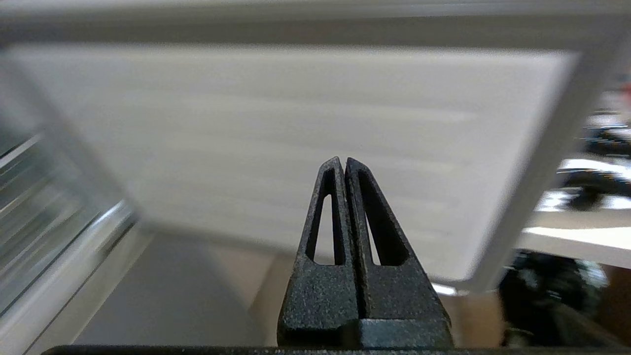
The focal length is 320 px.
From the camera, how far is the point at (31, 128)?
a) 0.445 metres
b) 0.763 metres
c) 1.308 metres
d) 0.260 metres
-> a) 0.445 metres
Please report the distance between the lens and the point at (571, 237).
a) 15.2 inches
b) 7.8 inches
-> a) 15.2 inches
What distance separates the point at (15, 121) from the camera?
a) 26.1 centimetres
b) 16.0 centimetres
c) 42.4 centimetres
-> c) 42.4 centimetres
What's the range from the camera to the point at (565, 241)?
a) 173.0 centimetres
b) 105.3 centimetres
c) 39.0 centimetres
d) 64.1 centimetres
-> c) 39.0 centimetres
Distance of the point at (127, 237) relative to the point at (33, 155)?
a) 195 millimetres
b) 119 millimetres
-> a) 195 millimetres
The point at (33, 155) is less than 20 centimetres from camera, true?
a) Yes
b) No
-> b) No
